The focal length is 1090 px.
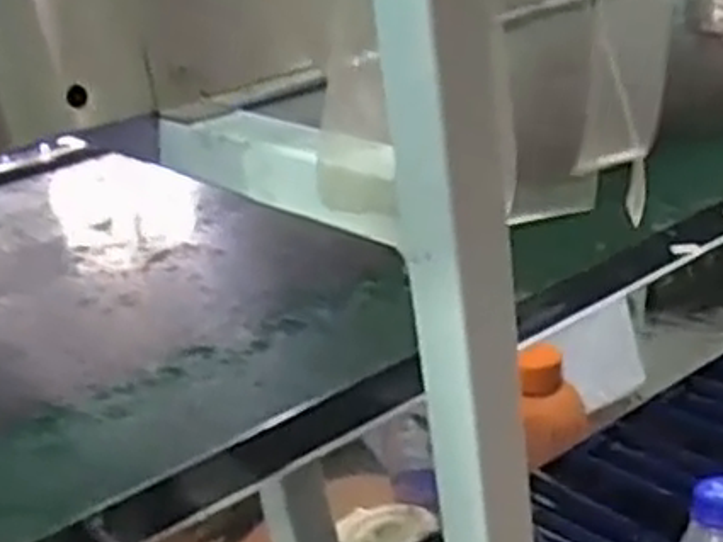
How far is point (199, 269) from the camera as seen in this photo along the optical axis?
81.5 cm

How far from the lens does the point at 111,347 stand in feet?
2.268

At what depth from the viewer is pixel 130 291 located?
2.575 feet

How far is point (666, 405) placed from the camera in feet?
3.920

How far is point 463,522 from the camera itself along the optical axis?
1.526ft

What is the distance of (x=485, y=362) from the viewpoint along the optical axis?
43.7 centimetres

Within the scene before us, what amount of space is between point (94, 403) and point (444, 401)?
0.258m

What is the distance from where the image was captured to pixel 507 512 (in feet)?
1.529

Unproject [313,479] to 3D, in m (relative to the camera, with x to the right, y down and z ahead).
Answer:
(-0.026, 0.123, 0.622)

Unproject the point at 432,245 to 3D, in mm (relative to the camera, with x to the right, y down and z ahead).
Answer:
(28, -8, 420)

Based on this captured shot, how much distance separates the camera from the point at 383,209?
43.5 cm

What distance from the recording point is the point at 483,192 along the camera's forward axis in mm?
418

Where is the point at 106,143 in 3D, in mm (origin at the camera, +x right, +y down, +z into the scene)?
(-129, -62, 582)
